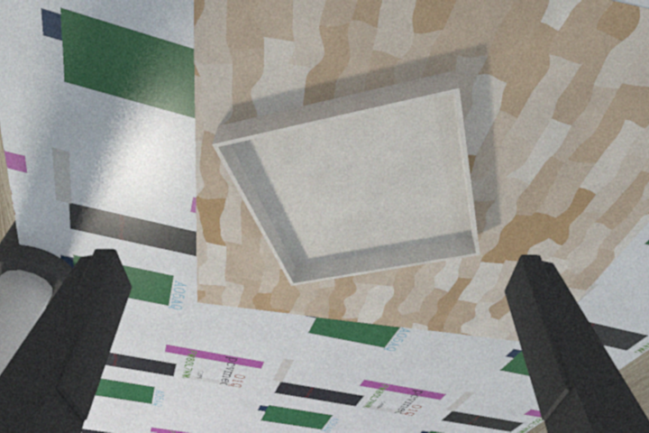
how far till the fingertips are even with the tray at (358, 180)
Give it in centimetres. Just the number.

27.3

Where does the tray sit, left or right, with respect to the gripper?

right

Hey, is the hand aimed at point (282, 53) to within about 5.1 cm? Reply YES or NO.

NO

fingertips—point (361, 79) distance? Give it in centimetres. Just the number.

29.9

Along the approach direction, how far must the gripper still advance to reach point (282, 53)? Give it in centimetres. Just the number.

28.0

